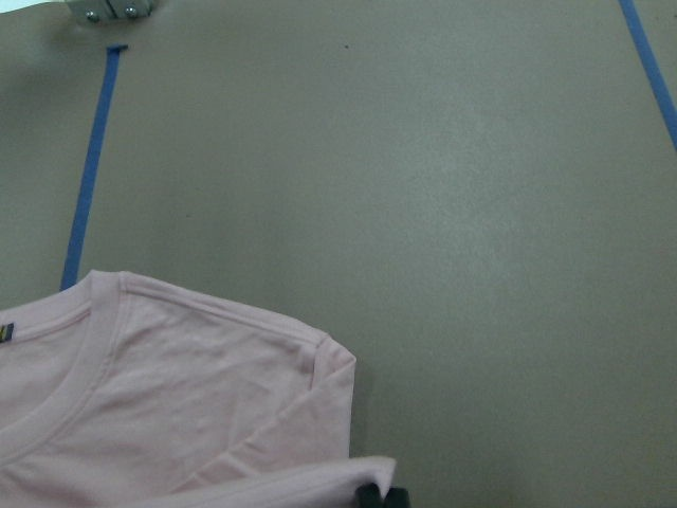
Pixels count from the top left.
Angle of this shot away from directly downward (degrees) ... 25°
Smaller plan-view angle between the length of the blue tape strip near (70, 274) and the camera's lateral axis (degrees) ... 89°
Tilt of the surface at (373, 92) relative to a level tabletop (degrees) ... 0°
